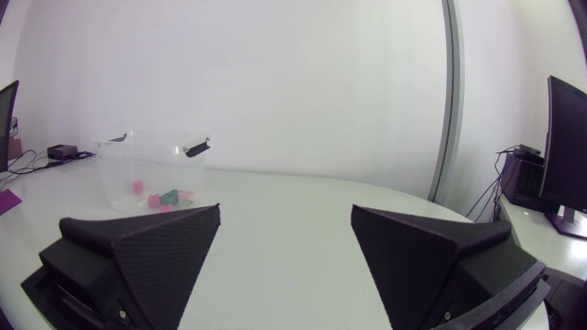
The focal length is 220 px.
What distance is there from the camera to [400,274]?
0.06 meters

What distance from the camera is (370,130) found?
801 millimetres

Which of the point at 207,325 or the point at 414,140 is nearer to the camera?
the point at 207,325

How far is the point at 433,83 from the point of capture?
2.468ft

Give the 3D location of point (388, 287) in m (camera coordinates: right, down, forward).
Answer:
(0.036, 0.048, 0.067)

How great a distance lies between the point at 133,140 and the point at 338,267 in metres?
0.61

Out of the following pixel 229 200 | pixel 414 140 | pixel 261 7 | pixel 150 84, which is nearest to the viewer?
pixel 229 200

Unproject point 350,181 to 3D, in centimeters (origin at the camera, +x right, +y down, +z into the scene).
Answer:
(23.1, 6.7, 85.6)

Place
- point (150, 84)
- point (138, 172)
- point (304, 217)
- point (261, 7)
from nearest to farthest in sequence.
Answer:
point (138, 172)
point (304, 217)
point (261, 7)
point (150, 84)

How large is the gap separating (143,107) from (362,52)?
92.4 cm

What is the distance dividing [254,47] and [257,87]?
0.503 ft

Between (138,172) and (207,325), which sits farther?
(138,172)

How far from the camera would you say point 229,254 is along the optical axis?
0.35 m

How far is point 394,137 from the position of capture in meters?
0.81

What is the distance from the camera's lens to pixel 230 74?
717mm

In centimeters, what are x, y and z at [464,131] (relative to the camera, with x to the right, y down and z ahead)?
(86.3, -15.4, 82.1)

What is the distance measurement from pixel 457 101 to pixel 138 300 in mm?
793

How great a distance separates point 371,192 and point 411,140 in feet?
1.11

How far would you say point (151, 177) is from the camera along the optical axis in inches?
14.82

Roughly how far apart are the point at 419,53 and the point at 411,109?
0.25 meters

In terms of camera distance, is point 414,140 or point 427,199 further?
point 414,140

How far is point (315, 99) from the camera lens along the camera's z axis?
76.0 centimetres

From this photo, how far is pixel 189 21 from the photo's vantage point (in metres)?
0.64
